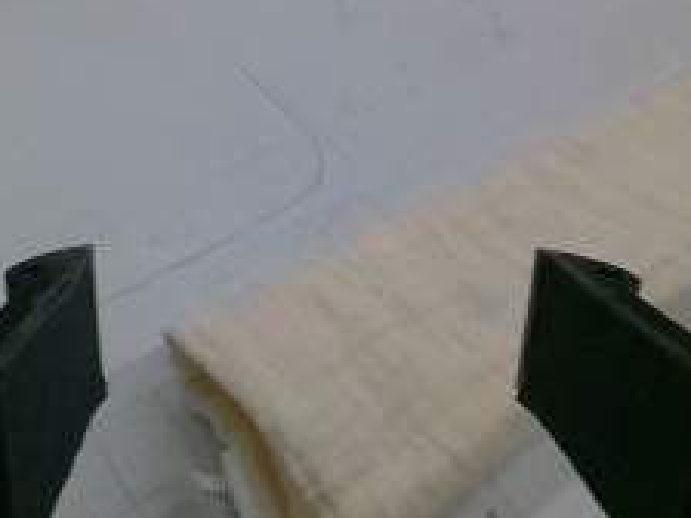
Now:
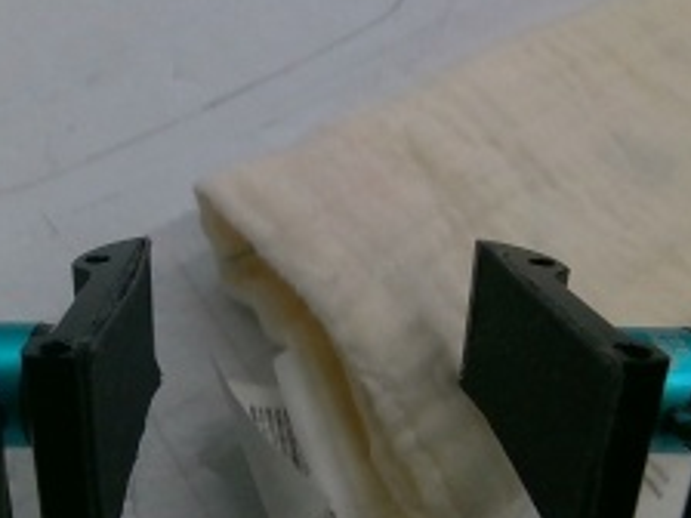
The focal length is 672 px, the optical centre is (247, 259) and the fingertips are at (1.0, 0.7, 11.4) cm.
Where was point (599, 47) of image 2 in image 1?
[452, 222]
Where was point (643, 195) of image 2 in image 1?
[480, 327]
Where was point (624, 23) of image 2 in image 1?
[470, 203]
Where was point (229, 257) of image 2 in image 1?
[189, 381]
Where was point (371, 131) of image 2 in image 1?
[287, 286]
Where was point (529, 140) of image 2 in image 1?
[400, 289]
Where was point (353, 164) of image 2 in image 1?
[274, 310]
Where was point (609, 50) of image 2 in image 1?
[459, 224]
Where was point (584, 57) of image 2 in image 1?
[441, 229]
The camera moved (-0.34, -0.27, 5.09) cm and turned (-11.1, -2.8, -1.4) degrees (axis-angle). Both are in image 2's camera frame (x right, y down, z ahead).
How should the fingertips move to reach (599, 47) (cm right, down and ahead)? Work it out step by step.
In image 1: (452, 222)
Lens distortion: small
Corrected for the turn = (452, 222) rotated by (11.1, 2.8, 1.4) degrees = (498, 92)
Shift in x = 498 − 599 = -101 px
Pixels from centre = 498 − 247 = 251 px
Depth = (focal length × move right − pixels from centre × move ahead) ÷ shift = (672 × (-0.34) − 251 × 5.09) ÷ (-101) = (-228.48 − 1277.59) ÷ (-101) = -1506.07 ÷ (-101) = 14.9 cm
Right of the camera = (x − centre x) × depth ÷ focal length = (599 − 247) × 14.9 ÷ 672 = 7.8 cm
Down from the camera = (y − centre y) × depth ÷ focal length = (47 − 259) × 14.9 ÷ 672 = -4.7 cm
From the fingertips = (right, down, depth) − fingertips = (7.8, -4.7, 14.9) − (1.0, 0.7, 11.4) = (6.8, -5.4, 3.5) cm
Between the fingers? no
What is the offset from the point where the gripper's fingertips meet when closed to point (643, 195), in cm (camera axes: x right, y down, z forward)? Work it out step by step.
In image 1: (480, 327)
Lens distortion: small
Corrected for the turn = (480, 327) rotated by (11.1, 2.8, 1.4) degrees = (517, 203)
Shift in x = 517 − 643 = -126 px
Pixels from centre = 517 − 247 = 270 px
Depth = (focal length × move right − pixels from centre × move ahead) ÷ shift = (672 × (-0.34) − 270 × 5.09) ÷ (-126) = (-228.48 − 1374.3) ÷ (-126) = -1602.78 ÷ (-126) = 12.7 cm
Right of the camera = (x − centre x) × depth ÷ focal length = (643 − 247) × 12.7 ÷ 672 = 7.5 cm
Down from the camera = (y − centre y) × depth ÷ focal length = (195 − 259) × 12.7 ÷ 672 = -1.2 cm
From the fingertips = (right, down, depth) − fingertips = (7.5, -1.2, 12.7) − (1.0, 0.7, 11.4) = (6.5, -1.9, 1.3) cm
Between the fingers? no
